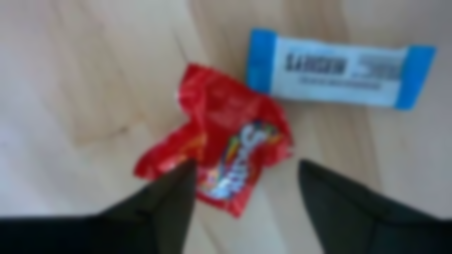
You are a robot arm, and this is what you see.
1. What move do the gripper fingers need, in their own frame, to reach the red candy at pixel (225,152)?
left: 0.4 inches, up: 0.3 inches, forward: 0.1 inches
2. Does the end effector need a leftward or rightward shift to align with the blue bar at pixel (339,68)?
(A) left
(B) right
B
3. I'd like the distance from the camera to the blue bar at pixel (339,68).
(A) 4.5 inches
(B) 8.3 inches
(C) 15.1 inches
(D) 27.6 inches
A
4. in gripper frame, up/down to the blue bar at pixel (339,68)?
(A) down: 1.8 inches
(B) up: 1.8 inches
B
